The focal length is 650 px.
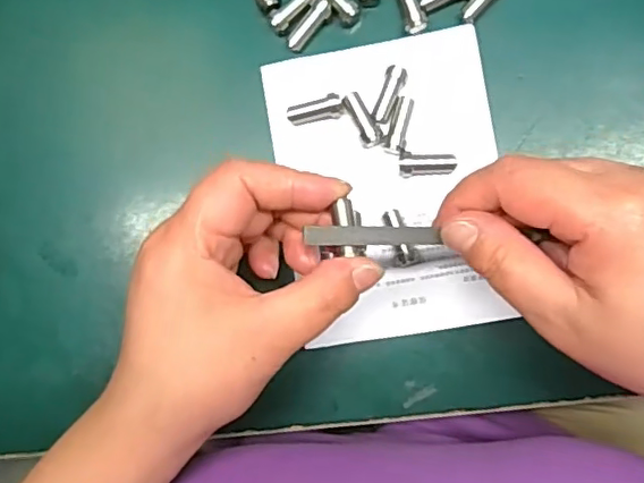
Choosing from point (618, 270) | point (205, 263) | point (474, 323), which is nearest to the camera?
point (618, 270)

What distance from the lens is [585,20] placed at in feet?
1.013

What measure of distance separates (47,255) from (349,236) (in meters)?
0.169

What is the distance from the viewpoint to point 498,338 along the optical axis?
301 millimetres

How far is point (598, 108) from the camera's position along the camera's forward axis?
307 mm

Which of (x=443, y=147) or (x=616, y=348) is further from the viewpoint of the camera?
(x=443, y=147)

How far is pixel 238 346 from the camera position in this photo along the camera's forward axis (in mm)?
229

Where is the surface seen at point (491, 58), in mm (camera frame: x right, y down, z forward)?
(82, -88, 311)

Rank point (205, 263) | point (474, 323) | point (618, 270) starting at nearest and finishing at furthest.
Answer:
point (618, 270) → point (205, 263) → point (474, 323)

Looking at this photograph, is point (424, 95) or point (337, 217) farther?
point (424, 95)

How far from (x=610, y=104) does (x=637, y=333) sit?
0.462 ft

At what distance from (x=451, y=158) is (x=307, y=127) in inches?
2.78

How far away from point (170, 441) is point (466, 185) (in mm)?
144

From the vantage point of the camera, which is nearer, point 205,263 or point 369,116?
point 205,263

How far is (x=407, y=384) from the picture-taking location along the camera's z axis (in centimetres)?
30.4

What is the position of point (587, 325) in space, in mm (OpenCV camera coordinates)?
(89, 28, 216)

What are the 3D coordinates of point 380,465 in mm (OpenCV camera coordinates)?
(23, 90, 260)

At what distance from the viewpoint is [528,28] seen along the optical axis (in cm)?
31.0

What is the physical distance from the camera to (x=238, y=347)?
0.751ft

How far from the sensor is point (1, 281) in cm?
32.6

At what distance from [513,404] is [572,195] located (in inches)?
4.93

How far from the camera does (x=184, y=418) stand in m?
0.231

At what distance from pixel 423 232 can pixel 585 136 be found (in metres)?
0.116
